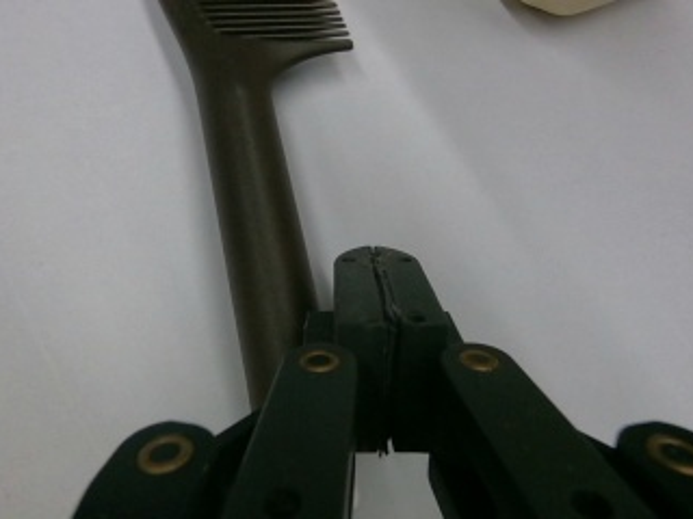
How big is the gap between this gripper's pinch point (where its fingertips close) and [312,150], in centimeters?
4.3

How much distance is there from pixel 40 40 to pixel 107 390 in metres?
0.10

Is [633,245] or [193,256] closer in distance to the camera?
[193,256]

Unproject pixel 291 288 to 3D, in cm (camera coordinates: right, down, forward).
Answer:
(-1.0, 0.5, 8.8)

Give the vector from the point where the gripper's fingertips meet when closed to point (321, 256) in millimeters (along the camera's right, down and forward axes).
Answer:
(-12, -7, 9)

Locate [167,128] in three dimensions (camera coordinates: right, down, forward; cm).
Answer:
(-4.8, -3.5, 12.4)

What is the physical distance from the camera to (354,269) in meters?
0.09

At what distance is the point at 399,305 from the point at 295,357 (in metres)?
0.02

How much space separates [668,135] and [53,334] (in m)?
0.19

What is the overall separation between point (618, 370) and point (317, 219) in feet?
0.30

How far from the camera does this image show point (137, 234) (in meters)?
0.11

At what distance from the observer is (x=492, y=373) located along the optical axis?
6.7 centimetres

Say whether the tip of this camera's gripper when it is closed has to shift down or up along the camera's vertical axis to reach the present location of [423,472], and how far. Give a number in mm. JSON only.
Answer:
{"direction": "down", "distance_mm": 44}

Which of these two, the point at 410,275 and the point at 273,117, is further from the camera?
the point at 273,117

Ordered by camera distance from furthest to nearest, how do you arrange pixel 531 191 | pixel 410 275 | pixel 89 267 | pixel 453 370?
1. pixel 531 191
2. pixel 89 267
3. pixel 410 275
4. pixel 453 370

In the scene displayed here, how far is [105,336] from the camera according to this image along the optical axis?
10.7 cm

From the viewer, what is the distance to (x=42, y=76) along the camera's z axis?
0.12 meters

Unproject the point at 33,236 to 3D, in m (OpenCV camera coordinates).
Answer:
(-0.075, -0.005, 0.110)

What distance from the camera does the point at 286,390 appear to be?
0.202 feet

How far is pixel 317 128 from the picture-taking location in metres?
0.13

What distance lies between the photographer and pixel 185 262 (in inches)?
4.52

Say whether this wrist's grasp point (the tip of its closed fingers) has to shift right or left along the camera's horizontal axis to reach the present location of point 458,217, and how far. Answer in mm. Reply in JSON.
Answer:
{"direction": "right", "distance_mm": 25}

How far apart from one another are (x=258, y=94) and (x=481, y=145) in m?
0.07

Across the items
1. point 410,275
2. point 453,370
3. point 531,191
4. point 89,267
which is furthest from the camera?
point 531,191

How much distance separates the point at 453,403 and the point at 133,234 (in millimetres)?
88

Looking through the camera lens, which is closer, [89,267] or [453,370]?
[453,370]

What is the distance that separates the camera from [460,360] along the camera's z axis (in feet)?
0.23
